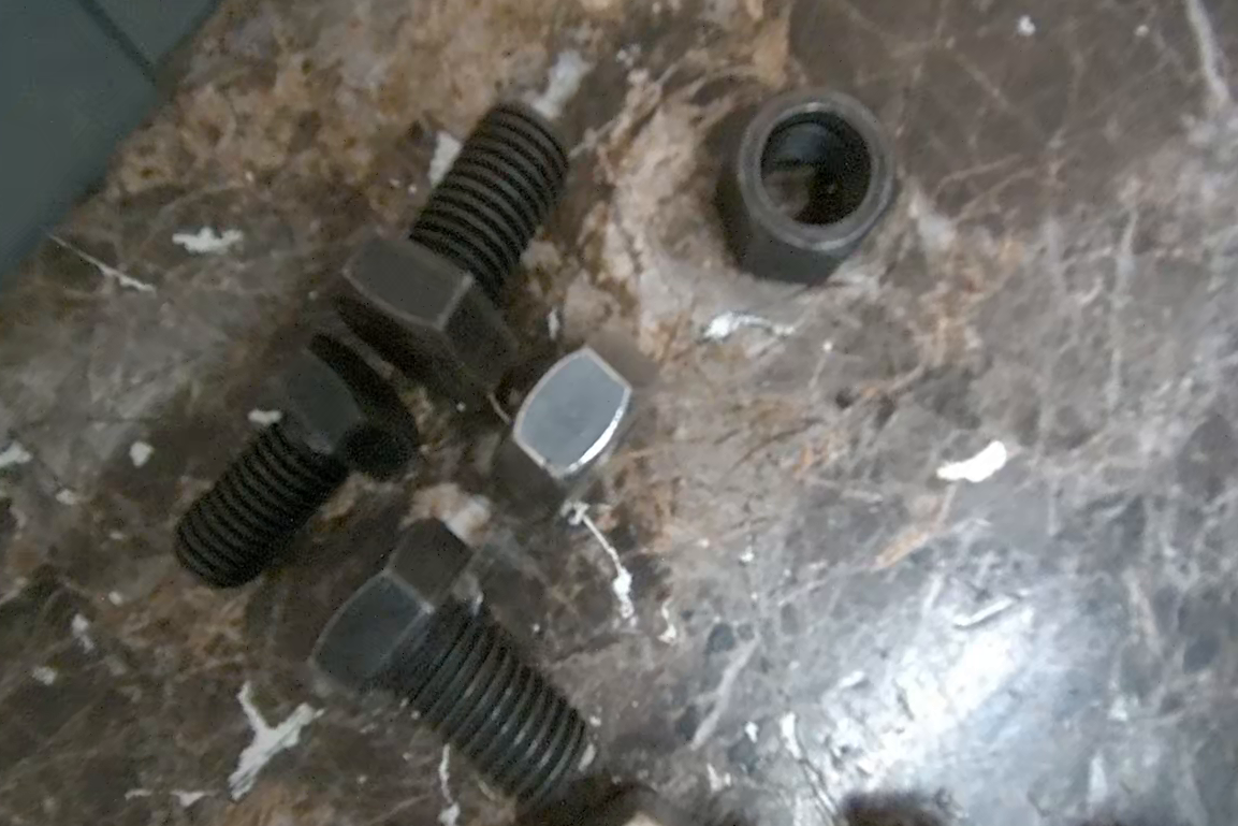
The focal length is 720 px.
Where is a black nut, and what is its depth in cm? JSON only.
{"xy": [810, 170], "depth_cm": 10.3}
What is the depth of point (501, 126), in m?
0.093
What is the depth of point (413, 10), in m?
0.107
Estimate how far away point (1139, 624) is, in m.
0.102
